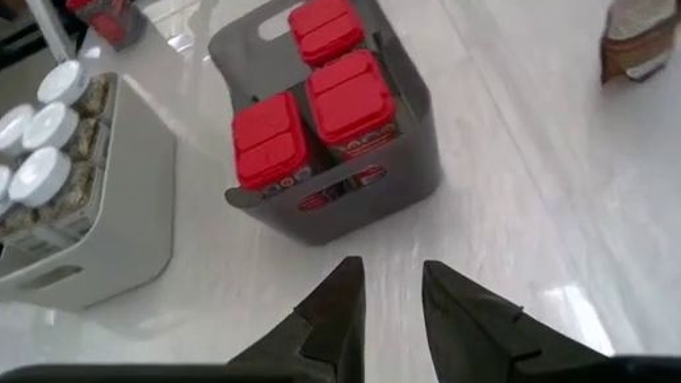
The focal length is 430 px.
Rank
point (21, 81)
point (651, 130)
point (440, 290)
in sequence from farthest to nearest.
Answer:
point (21, 81) > point (651, 130) > point (440, 290)

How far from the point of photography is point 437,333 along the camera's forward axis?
92mm

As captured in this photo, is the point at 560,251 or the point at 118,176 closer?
the point at 560,251

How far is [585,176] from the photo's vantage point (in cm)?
27.1

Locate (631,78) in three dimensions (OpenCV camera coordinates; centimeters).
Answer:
(20.4, -7.9, 29.1)

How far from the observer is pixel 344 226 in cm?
29.5

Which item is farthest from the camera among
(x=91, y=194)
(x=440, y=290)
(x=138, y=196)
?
(x=138, y=196)

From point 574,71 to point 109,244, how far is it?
1.213ft

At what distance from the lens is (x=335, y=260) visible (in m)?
0.312

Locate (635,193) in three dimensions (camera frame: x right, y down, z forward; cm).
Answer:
(18.2, 0.1, 25.5)

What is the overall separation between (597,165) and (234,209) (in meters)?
0.283

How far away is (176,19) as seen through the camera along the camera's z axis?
59.3cm

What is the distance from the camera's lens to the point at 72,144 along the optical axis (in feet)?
1.138

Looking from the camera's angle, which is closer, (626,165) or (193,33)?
(626,165)

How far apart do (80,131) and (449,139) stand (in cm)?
30.0

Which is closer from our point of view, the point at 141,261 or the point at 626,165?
the point at 626,165

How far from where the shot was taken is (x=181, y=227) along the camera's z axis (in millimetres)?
388

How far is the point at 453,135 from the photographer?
12.84 inches

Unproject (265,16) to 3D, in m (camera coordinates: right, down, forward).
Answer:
(-0.063, -0.149, 0.366)

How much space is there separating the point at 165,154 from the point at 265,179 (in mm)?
214

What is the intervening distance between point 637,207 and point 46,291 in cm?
42.6

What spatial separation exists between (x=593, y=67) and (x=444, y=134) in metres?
0.119

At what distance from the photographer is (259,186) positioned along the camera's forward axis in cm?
26.2
